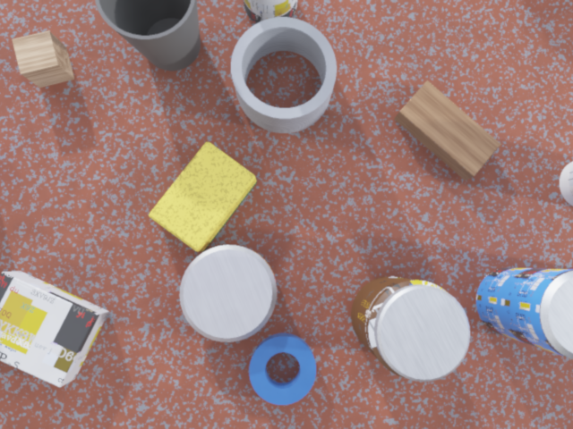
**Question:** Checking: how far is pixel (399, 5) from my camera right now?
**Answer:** 18.7in

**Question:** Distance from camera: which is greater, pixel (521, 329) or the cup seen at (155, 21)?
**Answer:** The cup seen at (155, 21)

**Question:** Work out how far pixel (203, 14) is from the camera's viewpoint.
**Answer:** 18.6in

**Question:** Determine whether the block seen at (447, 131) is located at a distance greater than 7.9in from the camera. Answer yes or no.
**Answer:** Yes

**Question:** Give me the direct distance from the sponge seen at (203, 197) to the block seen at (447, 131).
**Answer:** 9.4in

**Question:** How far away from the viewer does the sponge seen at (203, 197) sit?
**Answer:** 16.7in

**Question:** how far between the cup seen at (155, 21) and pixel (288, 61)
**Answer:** 5.3in

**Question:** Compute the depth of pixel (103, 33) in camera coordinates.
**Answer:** 18.5in

